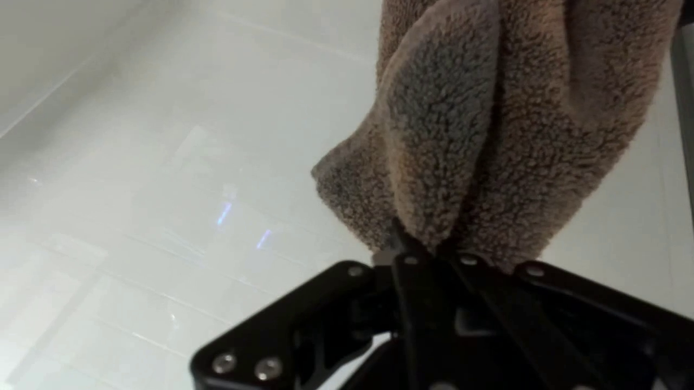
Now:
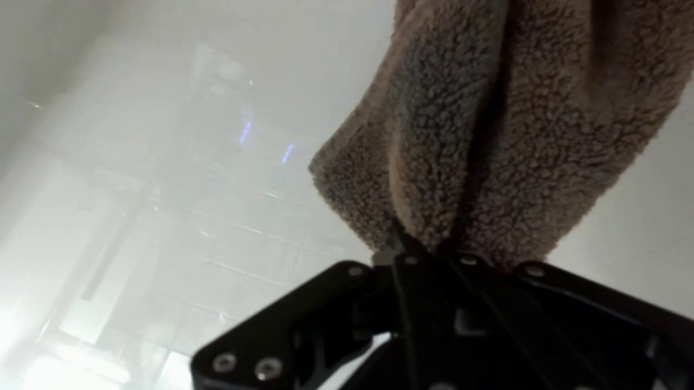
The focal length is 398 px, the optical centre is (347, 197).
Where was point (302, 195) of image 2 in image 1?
[274, 285]
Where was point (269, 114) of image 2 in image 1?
[249, 200]
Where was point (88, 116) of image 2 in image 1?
[56, 179]
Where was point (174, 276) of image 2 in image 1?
[121, 364]
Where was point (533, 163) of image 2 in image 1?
moved
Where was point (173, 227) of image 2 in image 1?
[130, 308]
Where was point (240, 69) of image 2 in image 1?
[226, 152]
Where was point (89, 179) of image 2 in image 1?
[43, 246]
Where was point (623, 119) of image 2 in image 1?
moved
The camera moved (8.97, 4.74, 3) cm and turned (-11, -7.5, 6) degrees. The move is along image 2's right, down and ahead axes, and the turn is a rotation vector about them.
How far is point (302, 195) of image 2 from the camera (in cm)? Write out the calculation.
Same point in image 1: (274, 285)
Lens distortion: small
Corrected for the turn = (274, 285) rotated by (11, 7.5, -6) degrees = (333, 211)
Shift in x = 333 − 302 = 31 px
Pixels from centre = 333 − 347 = -14 px
Depth = (focal length × move right − pixels from centre × move ahead) ÷ shift = (398 × 8.97 − (-14) × 3) ÷ 31 = (3570.06 − (-42)) ÷ 31 = 3612.06 ÷ 31 = 116.5 cm
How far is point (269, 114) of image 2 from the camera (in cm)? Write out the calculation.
Same point in image 1: (249, 200)
Lens distortion: small
Corrected for the turn = (249, 200) rotated by (11, 7.5, -6) degrees = (299, 131)
Shift in x = 299 − 269 = 30 px
Pixels from centre = 299 − 347 = -48 px
Depth = (focal length × move right − pixels from centre × move ahead) ÷ shift = (398 × 8.97 − (-48) × 3) ÷ 30 = (3570.06 − (-144)) ÷ 30 = 3714.06 ÷ 30 = 123.8 cm
